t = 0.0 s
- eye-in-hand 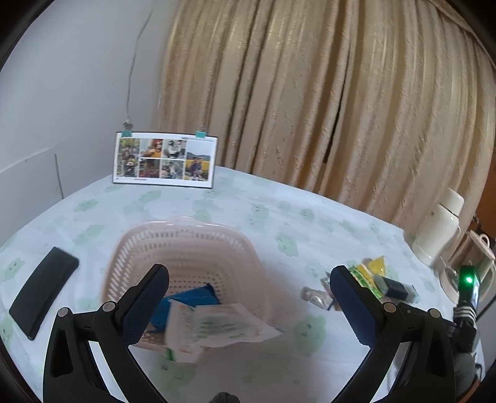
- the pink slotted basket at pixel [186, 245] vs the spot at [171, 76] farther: The spot at [171, 76].
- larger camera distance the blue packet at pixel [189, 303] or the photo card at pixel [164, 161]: The photo card.
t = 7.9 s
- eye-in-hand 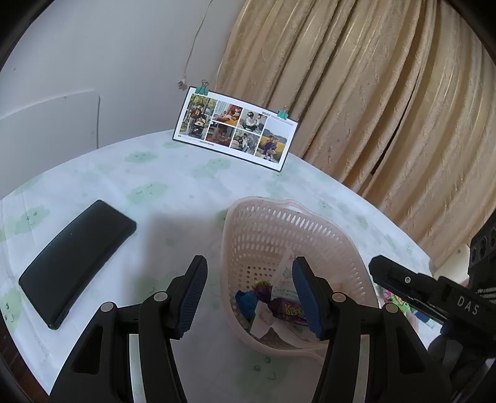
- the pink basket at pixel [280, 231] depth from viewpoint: 23 cm.
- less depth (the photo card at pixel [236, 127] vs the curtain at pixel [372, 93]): The photo card.
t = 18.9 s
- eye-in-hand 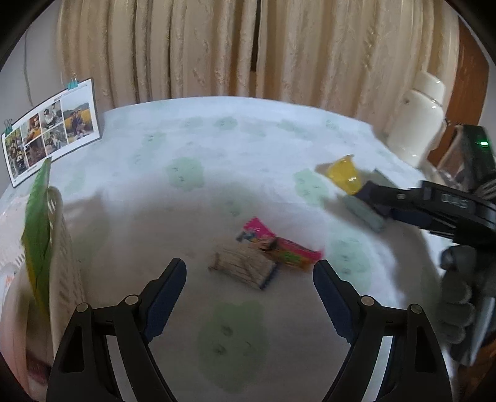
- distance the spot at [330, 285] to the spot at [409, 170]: 41 cm.
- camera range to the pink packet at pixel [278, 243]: 15 cm.
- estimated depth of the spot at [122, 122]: 33 cm.
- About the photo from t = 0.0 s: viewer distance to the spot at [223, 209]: 43 cm.
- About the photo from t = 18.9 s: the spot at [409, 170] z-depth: 31 cm.
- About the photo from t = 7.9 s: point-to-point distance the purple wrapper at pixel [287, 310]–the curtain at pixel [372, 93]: 106 cm.
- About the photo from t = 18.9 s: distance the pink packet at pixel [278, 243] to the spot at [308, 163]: 16 cm.
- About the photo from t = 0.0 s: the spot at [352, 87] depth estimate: 71 cm.
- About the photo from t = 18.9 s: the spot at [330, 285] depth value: 9 cm.
